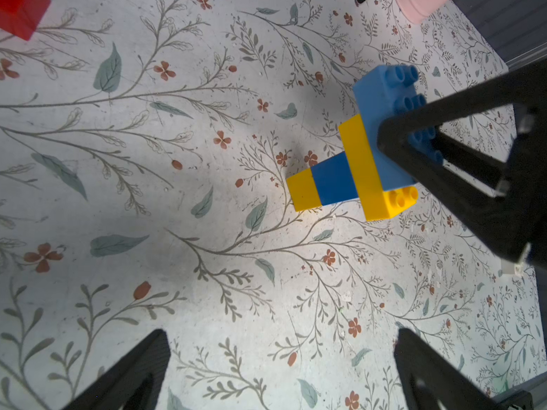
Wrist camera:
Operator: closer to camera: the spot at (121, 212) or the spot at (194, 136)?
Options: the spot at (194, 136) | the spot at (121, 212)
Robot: the spot at (121, 212)
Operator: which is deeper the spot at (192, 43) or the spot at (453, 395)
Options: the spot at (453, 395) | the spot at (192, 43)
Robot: the spot at (192, 43)
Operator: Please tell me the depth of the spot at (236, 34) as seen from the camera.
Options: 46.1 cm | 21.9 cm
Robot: 21.9 cm
